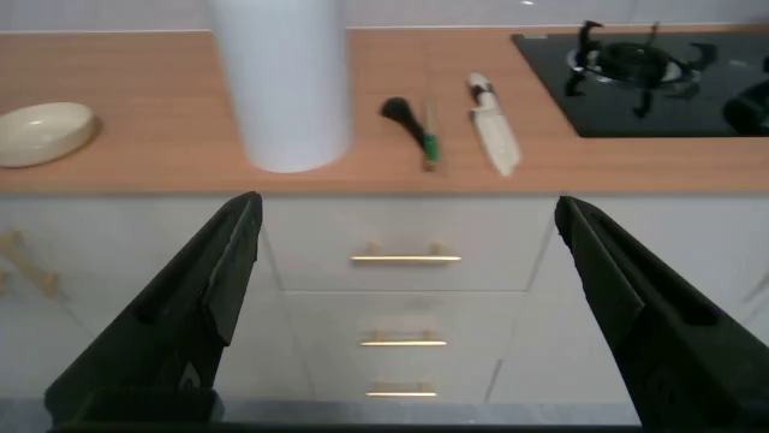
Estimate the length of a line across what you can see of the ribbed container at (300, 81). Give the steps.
Physical size ≈ 13.1 cm
Edges: (230, 88), (349, 77)
Size in the image = sqrt((349 - 230)^2 + (88 - 77)^2) = 120 px
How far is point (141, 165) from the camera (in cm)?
48.9
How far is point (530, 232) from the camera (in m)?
0.54
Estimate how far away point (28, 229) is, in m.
0.55
